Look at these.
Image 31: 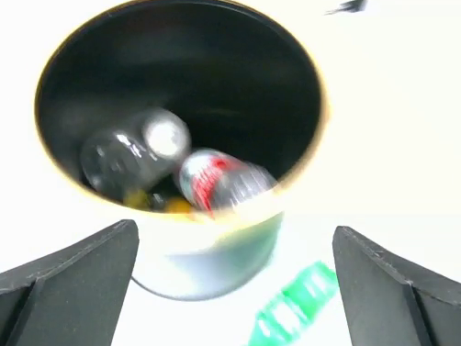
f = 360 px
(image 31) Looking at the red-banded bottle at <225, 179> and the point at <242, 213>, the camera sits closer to the point at <242, 213>.
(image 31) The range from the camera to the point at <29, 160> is 52.6 cm.
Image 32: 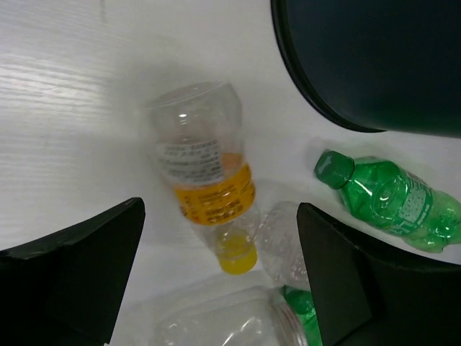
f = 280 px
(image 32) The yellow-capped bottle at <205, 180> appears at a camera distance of 17.2 cm.
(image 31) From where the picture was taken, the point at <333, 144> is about 56.8 cm away.
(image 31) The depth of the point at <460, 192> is 53.7 cm.
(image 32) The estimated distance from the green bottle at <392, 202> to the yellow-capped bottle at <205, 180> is 17.4 cm.
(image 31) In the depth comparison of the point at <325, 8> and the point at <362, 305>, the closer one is the point at <362, 305>.
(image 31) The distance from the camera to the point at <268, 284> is 45.7 cm.
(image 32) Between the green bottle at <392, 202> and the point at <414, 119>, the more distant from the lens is the green bottle at <392, 202>.
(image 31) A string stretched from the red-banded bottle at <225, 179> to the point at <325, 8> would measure 54.7 cm.
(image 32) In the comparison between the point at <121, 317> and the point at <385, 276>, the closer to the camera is the point at <385, 276>.
